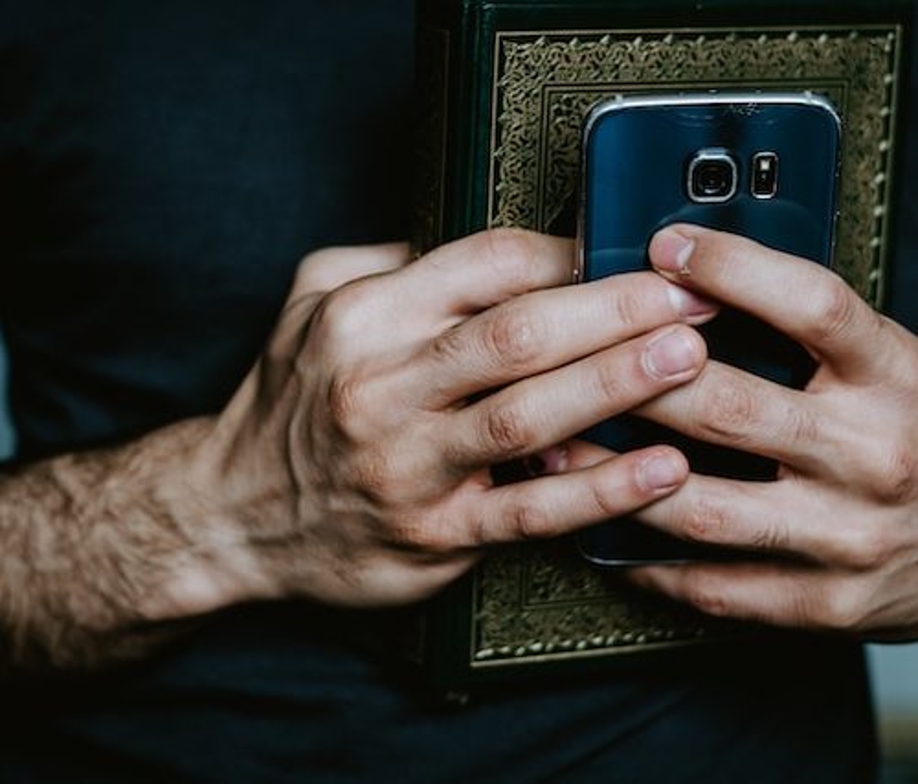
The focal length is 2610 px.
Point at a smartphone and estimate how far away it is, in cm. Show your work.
Position in the image: (718, 191)
Edges: (652, 562), (726, 92)
Size in pixels = sqrt((726 - 652)**2 + (562 - 92)**2) = 476 px
True size ~ 14.2 cm
Depth = focal length * true size / size in pixels = 2610 * 14.2 / 476 = 77.9 cm
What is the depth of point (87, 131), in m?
0.911
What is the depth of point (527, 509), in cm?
77.7
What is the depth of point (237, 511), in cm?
85.0
